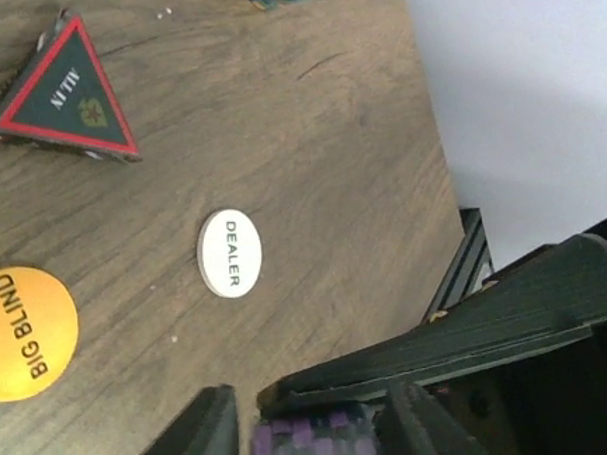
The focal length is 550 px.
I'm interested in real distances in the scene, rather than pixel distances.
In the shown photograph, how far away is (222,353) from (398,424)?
22.0 cm

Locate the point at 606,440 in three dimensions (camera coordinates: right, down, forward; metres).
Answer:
(0.069, 0.048, 0.124)

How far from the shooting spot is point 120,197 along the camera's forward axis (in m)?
0.24

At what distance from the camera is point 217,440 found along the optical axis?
0.08 m

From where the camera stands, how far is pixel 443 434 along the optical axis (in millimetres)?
71

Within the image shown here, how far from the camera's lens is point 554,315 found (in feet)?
0.36

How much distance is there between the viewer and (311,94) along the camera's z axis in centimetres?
38.2

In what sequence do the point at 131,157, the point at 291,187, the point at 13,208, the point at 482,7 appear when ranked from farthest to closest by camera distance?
1. the point at 482,7
2. the point at 291,187
3. the point at 131,157
4. the point at 13,208

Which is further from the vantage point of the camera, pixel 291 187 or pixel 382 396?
pixel 291 187

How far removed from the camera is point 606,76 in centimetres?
53.1

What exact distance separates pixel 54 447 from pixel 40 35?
6.30 inches

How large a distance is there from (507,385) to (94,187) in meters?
0.18

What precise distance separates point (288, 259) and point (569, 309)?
24.1cm

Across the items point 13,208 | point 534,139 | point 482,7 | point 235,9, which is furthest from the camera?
point 534,139

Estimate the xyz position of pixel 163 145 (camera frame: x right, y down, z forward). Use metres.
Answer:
(-0.068, -0.040, 0.266)

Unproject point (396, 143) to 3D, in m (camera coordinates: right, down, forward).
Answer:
(0.084, -0.076, 0.496)

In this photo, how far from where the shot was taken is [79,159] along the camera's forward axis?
0.746 feet

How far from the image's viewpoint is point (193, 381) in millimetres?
270

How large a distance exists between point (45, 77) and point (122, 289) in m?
0.09

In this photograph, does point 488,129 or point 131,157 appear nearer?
point 131,157

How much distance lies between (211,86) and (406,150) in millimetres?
261

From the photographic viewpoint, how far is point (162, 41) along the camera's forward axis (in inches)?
10.66

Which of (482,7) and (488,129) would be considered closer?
(482,7)
